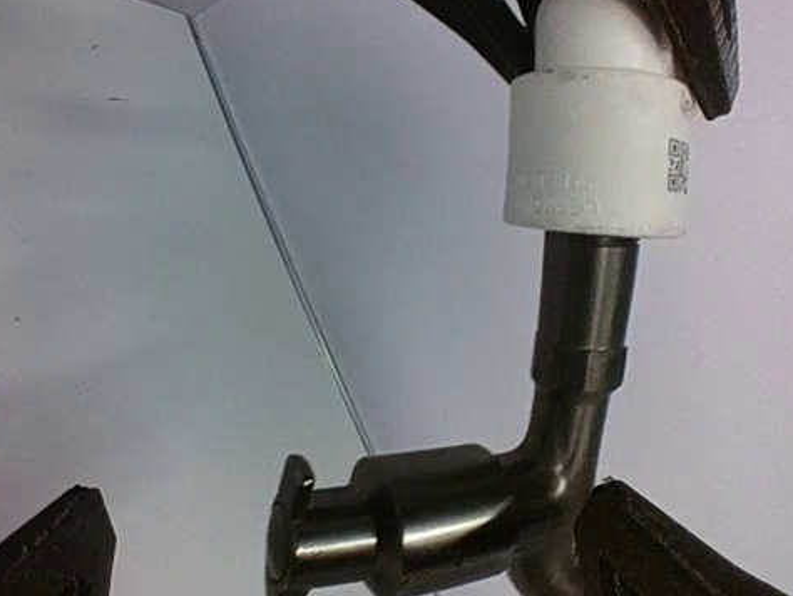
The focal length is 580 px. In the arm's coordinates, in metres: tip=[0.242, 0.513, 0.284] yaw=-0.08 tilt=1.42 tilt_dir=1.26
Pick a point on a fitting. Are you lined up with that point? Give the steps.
Fitting: pixel (599, 153)
Where the gripper would land, going straight down: (337, 528)
Error right in the image ≈ -0.015 m, ignoring height (the point only appears right of the landing spot because of the viewpoint)
Error up in the image ≈ 0.045 m
Image right, in the arm's axes = (cos(yaw), sin(yaw)) = (cos(-0.08), sin(-0.08)) = (0.997, -0.080)
Image up, in the arm's axes = (-sin(yaw), cos(yaw)) = (0.080, 0.997)
Move = error right × image right + error up × image up = -0.015 × (0.997, -0.080) + 0.045 × (0.080, 0.997) = (-0.011, 0.046) m
Goal = tip + move = (0.242, 0.513) + (-0.011, 0.046) = (0.231, 0.559) m
Distance to move = √((-0.011)² + 0.046²) = 0.047 m
Lined up (within 0.02 m)? 0.047 ≥ 0.02, so no
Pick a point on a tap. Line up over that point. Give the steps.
Tap: pixel (491, 503)
Where the gripper would land, going straight down: (337, 528)
Error right in the image ≈ 0.018 m
Error up in the image ≈ 0.004 m
Image right, in the arm's axes = (cos(yaw), sin(yaw)) = (cos(-0.08), sin(-0.08)) = (0.997, -0.080)
Image up, in the arm's axes = (-sin(yaw), cos(yaw)) = (0.080, 0.997)
Move = error right × image right + error up × image up = 0.018 × (0.997, -0.080) + 0.004 × (0.080, 0.997) = (0.018, 0.003) m
Goal = tip + move = (0.242, 0.513) + (0.018, 0.003) = (0.260, 0.516) m
Distance to move = √(0.018² + 0.003²) = 0.018 m
Lined up before moving (within 0.02 m)? 0.018 < 0.02, so yes
